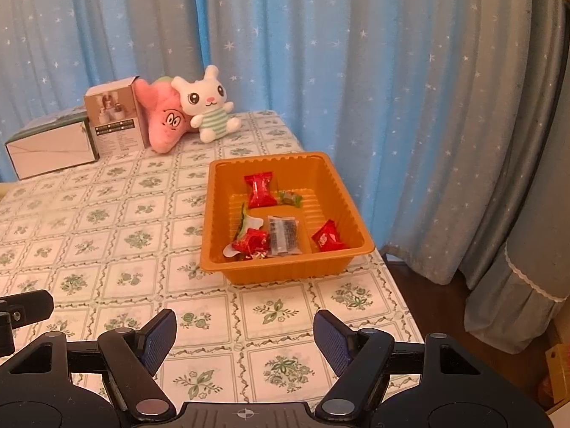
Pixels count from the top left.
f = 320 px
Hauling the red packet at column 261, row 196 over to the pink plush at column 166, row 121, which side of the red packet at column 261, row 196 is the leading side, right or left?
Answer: left
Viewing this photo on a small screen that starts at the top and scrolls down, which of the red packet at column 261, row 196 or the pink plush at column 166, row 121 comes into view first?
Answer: the pink plush
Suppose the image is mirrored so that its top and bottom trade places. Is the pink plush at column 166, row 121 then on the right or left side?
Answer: left
